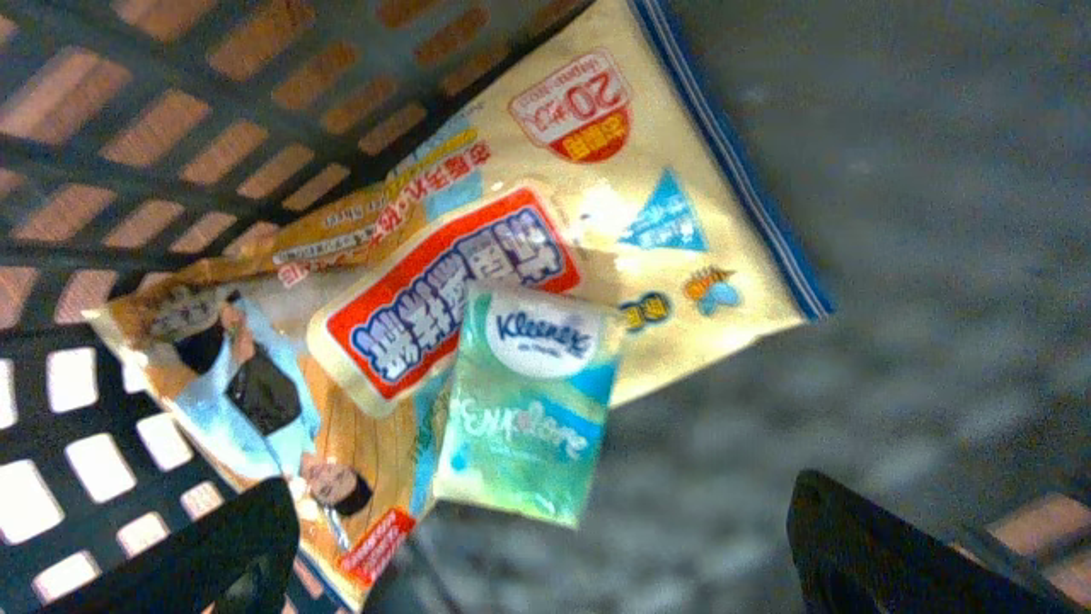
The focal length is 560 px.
| the white label at <542, 335> real-world length | 0.035 meters |
| depth reading for the white label at <542, 335> | 0.174 meters |
